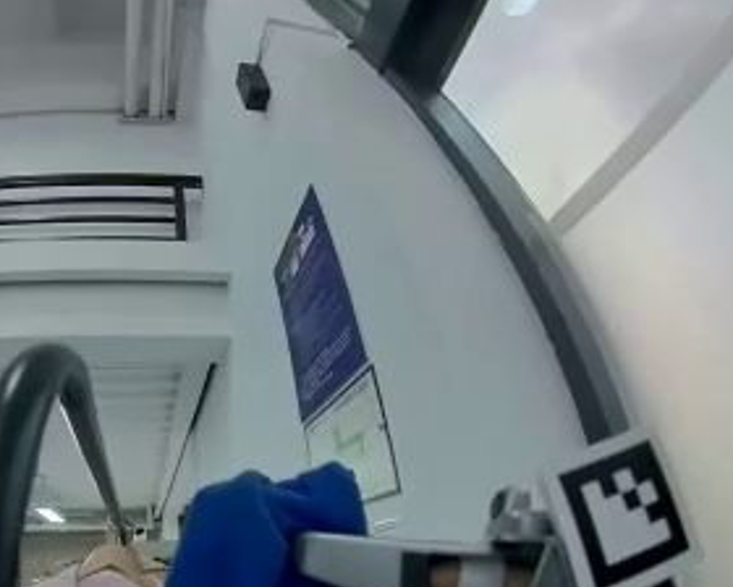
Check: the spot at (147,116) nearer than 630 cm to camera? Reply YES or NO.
YES
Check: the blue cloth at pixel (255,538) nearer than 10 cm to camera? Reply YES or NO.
NO
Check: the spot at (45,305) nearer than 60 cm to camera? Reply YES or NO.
NO
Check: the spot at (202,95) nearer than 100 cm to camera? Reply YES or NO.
NO
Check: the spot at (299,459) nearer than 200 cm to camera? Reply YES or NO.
YES
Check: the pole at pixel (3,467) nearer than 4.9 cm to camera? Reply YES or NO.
NO
